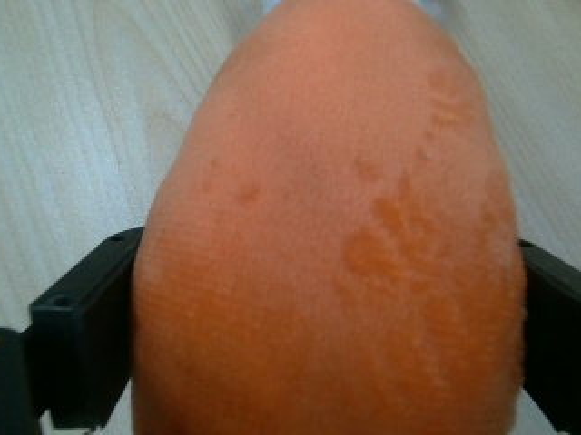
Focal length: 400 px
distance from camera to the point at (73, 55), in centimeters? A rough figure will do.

Its depth is about 12 cm.

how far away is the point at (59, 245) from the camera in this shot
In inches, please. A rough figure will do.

It's about 4 in away.

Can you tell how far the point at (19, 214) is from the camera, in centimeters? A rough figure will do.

I'd say 11 cm.

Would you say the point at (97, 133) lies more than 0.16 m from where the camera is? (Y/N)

N

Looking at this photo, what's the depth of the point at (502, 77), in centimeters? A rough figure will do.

The depth is 12 cm.

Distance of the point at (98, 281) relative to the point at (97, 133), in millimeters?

64 mm or so.

